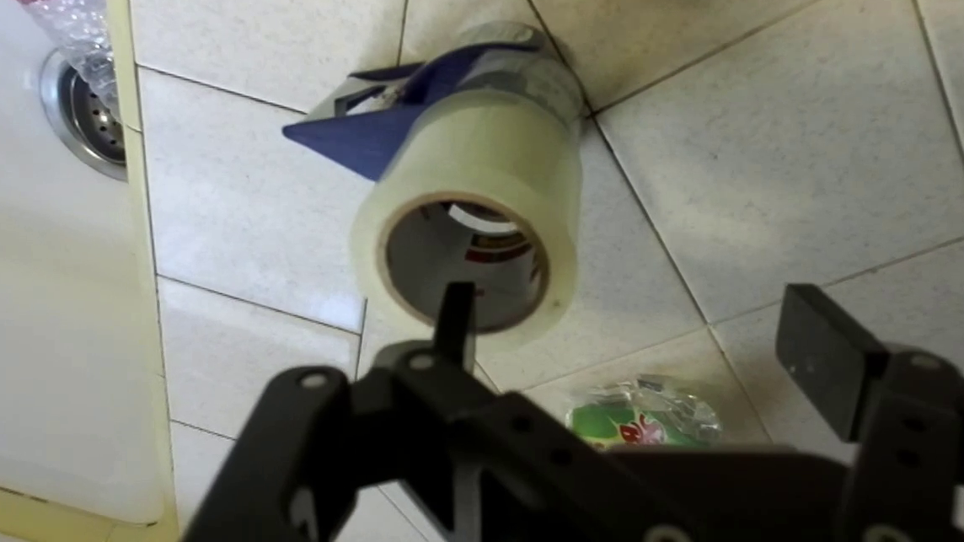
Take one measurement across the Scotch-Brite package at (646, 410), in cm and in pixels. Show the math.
Real size ≈ 6.6 cm
Opposite edges: (568, 413), (712, 409)
Apparent size = sqrt((712 - 568)^2 + (413 - 409)^2) = 144 px
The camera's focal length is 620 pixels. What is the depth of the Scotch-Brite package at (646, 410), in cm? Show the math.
Distance from the camera = focal length * real size / apparent size = 620 * 6.6 / 144 = 28.4 cm
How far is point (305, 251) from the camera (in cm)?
29.3
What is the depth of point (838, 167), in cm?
22.7
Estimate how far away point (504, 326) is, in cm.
16.2
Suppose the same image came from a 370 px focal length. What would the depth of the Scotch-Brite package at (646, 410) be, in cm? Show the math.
Distance from the camera = focal length * real size / apparent size = 370 * 6.6 / 144 = 17.0 cm
